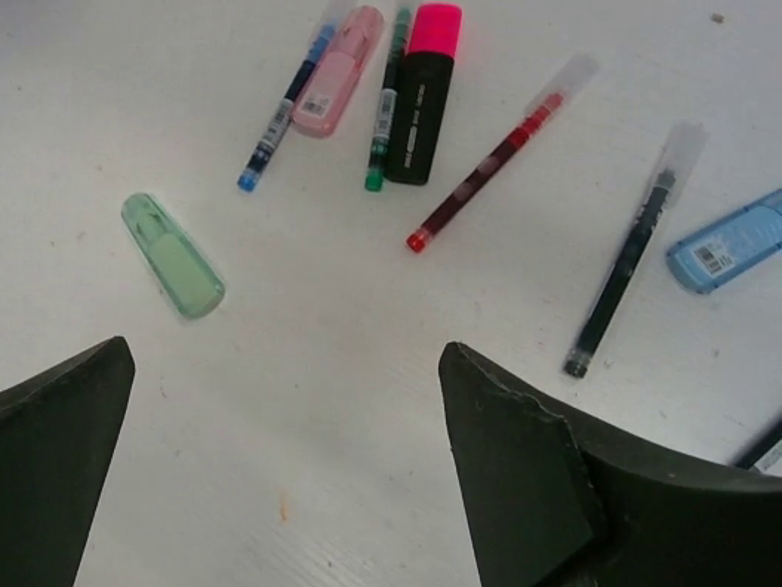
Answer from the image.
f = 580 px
The pink highlighter width?
A. 2.4cm B. 5.1cm
Answer: A
Give an estimate of the distance between the pink highlighter at (x=326, y=97) and the blue pen at (x=342, y=2).
A. 2.0cm B. 7.6cm C. 1.1cm D. 3.9cm
Answer: B
i need the depth for the pink highlighter
A. 32.6cm B. 102.6cm C. 47.8cm D. 70.0cm
Answer: A
